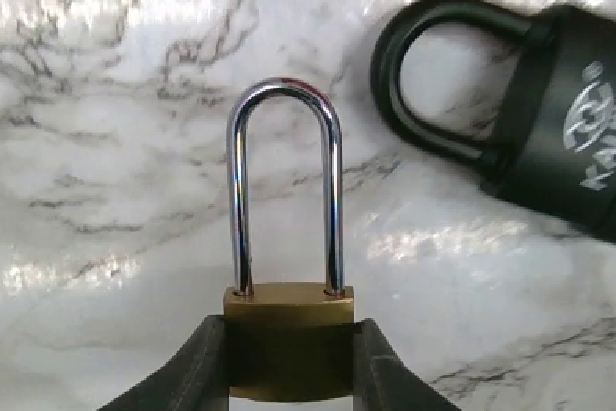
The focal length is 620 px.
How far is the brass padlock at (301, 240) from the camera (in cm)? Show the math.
Actual size ≈ 2.5 cm
Edges: (232, 240), (342, 240)
Size in pixels = 342 − 232 = 110 px
Distance = focal length × actual size ÷ size in pixels = 620 × 2.5 ÷ 110 = 14.1 cm
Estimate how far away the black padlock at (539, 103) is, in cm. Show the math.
Actual size ≈ 5.0 cm
Edges: (507, 199), (572, 6)
Size in pixels = √((572 − 507)² + (199 − 6)²) = 204 px
Distance = focal length × actual size ÷ size in pixels = 620 × 5.0 ÷ 204 = 15.2 cm
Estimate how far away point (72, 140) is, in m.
0.163
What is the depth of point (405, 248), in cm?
18.4
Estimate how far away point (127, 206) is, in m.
0.170
